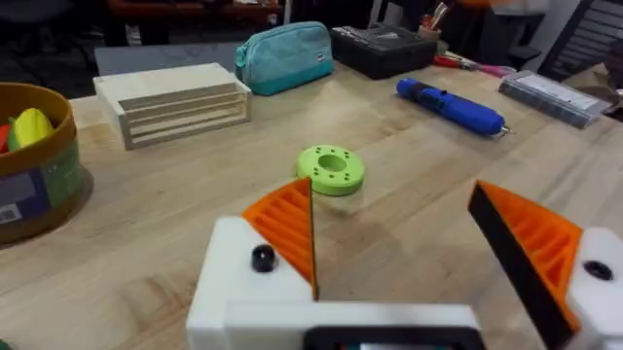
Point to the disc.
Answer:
(331,169)

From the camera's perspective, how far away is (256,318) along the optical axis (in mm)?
121

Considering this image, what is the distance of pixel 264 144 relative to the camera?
508mm

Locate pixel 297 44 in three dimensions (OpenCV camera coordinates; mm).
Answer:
(-21, -248, 654)

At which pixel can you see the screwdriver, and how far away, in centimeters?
(450,105), 63.7 centimeters

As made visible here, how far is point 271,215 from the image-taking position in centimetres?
17.1

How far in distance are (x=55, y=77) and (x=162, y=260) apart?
264.2cm

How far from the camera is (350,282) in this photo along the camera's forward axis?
1.125 ft

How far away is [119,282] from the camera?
0.307m

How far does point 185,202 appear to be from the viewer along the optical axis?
394 millimetres

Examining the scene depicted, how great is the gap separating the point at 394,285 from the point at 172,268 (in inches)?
8.32

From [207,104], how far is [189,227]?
0.217 meters

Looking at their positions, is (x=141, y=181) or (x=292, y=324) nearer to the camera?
(x=292, y=324)

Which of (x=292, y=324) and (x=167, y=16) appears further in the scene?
(x=167, y=16)

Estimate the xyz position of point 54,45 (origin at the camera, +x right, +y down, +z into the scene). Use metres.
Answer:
(-1.886, -0.991, 2.630)

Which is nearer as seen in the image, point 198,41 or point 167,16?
point 167,16

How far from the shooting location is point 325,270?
34.9 centimetres

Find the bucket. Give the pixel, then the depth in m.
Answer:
(34, 175), 0.294 m

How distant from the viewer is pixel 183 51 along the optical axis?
1474mm

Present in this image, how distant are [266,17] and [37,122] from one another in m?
1.397
